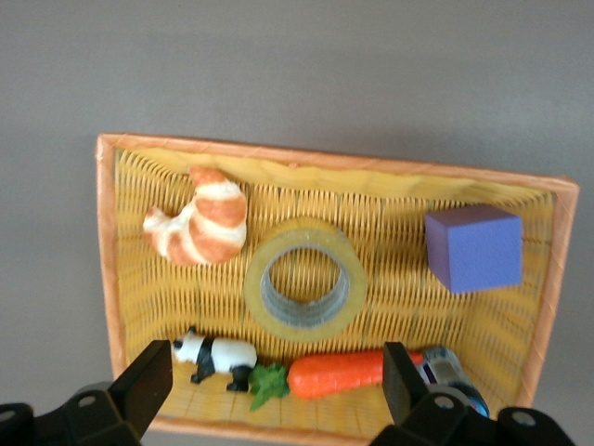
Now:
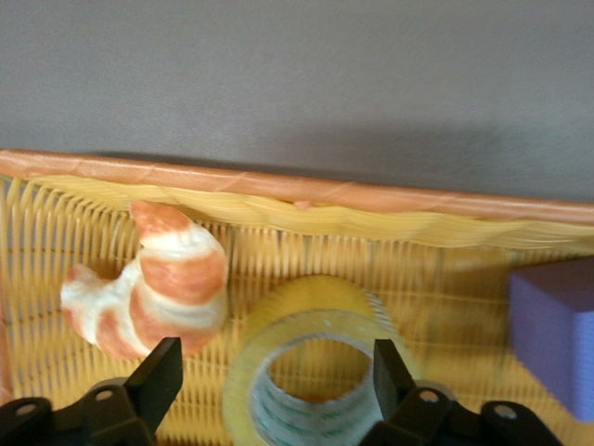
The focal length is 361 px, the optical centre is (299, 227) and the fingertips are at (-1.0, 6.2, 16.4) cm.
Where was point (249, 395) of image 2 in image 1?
[260, 284]
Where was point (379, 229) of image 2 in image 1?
[340, 184]
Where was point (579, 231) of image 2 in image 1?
[456, 184]
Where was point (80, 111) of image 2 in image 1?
[153, 110]
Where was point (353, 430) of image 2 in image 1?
[324, 313]
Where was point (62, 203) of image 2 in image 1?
[146, 166]
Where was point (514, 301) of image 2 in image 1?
[427, 232]
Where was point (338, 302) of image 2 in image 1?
[315, 226]
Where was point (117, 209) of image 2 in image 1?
[176, 172]
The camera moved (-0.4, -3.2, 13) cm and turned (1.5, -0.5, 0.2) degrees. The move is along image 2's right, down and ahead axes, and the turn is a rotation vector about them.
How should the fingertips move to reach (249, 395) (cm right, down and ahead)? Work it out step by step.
In image 1: (260, 284)
Lens distortion: small
With the camera's turn undone = (260, 284) rotated by (-1.5, 0.5, -0.2) degrees = (263, 294)
Disparity in y = 294 − 395 = -101 px
Pixels from centre = 294 − 227 = 67 px
Depth = (focal length × move down − pixels from centre × move ahead) ÷ disparity = (361 × (-3.2) − 67 × 13) ÷ (-101) = (-1155.2 − 871) ÷ (-101) = -2026.2 ÷ (-101) = 20.1 cm
Right of the camera = (x − centre x) × depth ÷ focal length = (249 − 299) × 20.1 ÷ 361 = -2.8 cm
Down from the camera = (y − centre y) × depth ÷ focal length = (395 − 227) × 20.1 ÷ 361 = 9.4 cm
Offset = (right, down, depth) − fingertips = (-2.8, 9.4, 20.1) − (-1.0, 6.2, 16.4) = (-1.8, 3.2, 3.7) cm
Is that point where the fingertips would close? no
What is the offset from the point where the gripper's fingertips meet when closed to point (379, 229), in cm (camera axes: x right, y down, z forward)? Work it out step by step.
In image 1: (340, 184)
Lens distortion: small
With the camera's turn undone = (340, 184) rotated by (-1.5, 0.5, -0.2) degrees = (343, 193)
Disparity in x = 343 − 379 = -36 px
Pixels from centre = 343 − 299 = 44 px
Depth = (focal length × move right − pixels from centre × move ahead) ÷ disparity = (361 × (-0.4) − 44 × 13) ÷ (-36) = (-144.4 − 572) ÷ (-36) = -716.4 ÷ (-36) = 19.9 cm
Right of the camera = (x − centre x) × depth ÷ focal length = (379 − 299) × 19.9 ÷ 361 = 4.4 cm
Down from the camera = (y − centre y) × depth ÷ focal length = (229 − 227) × 19.9 ÷ 361 = 0.1 cm
Offset = (right, down, depth) − fingertips = (4.4, 0.1, 19.9) − (-1.0, 6.2, 16.4) = (5.4, -6.1, 3.5) cm
Is that point where the fingertips would close? no
